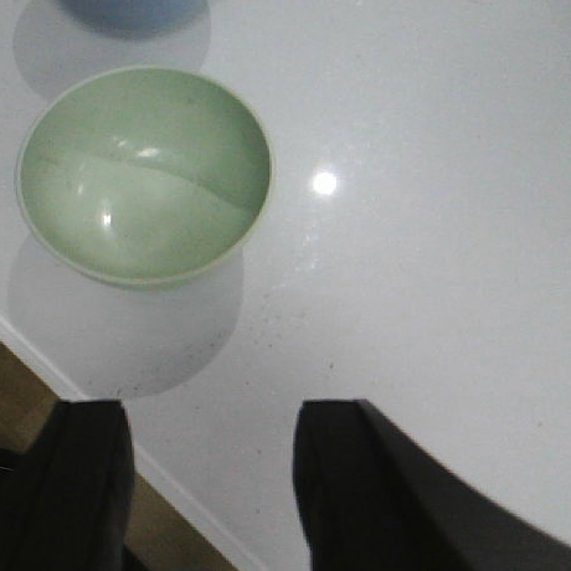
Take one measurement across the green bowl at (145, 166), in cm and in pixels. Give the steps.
True span ~ 12.8 cm
Edges: (16, 176), (269, 176)
Span in the image = 269 - 16 = 253 px
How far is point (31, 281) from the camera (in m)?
0.357
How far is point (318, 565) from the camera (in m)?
0.091
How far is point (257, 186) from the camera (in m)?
0.322
